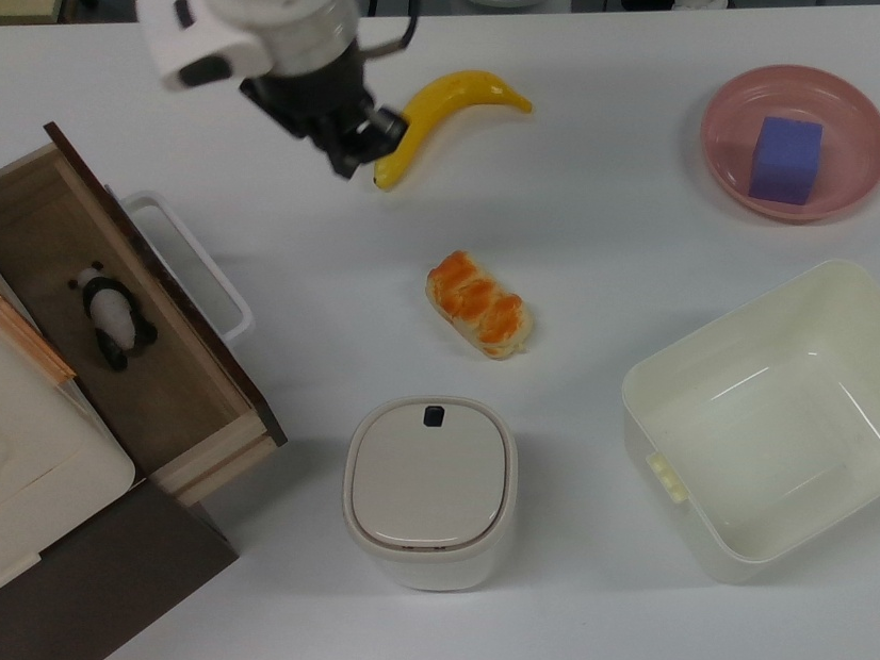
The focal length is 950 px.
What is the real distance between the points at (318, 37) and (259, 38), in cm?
3.3
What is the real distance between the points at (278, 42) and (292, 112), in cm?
8.5
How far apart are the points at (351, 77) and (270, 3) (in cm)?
10.4
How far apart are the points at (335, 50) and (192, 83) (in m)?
0.09
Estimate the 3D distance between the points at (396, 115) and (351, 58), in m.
0.07
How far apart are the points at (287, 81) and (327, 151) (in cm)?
13.8
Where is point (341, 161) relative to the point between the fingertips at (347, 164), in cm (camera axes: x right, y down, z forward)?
0.2, 0.3, -2.7
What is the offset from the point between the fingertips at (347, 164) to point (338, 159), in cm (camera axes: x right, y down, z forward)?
0.0, 0.2, -3.1
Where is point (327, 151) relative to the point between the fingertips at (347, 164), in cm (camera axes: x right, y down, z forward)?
-0.7, -0.3, -3.4
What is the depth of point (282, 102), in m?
0.63
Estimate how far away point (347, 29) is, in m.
0.58
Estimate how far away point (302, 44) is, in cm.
56.0
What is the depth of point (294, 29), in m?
0.55
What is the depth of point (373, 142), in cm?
68.7
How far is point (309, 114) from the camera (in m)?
0.64
